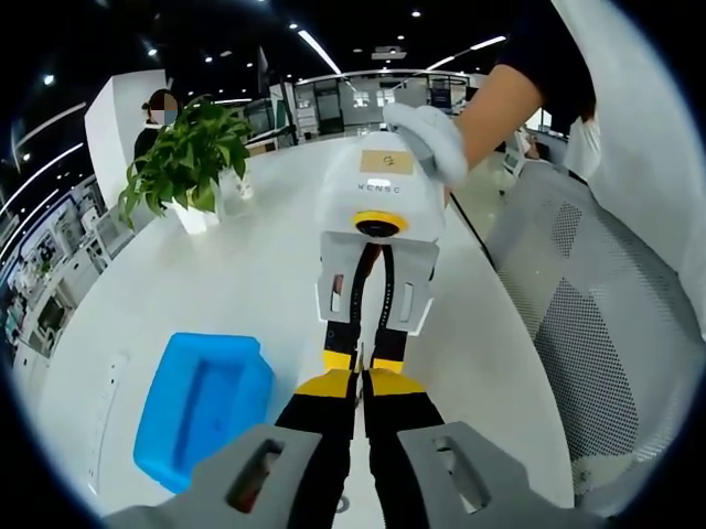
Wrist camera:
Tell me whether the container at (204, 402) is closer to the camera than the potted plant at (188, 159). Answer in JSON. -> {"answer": true}
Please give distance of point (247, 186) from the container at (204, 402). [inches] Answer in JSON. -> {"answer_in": 24.5}
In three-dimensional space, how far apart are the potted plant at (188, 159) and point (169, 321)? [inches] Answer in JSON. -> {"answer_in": 11.7}
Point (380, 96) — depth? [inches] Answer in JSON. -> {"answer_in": 178.7}
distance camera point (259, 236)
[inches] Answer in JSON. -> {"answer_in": 17.3}
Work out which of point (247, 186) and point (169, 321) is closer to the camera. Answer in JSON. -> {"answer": "point (169, 321)"}
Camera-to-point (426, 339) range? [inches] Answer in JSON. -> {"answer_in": 8.8}
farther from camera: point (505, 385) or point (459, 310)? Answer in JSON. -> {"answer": "point (459, 310)"}
